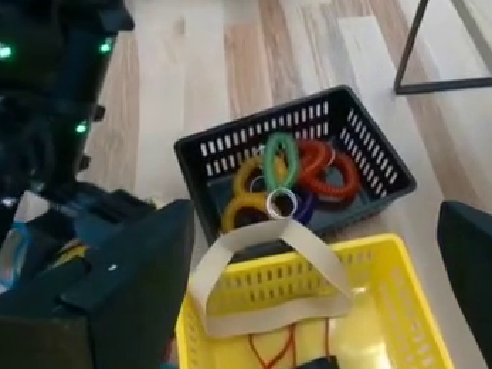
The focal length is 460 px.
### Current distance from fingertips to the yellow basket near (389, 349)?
25.4 centimeters

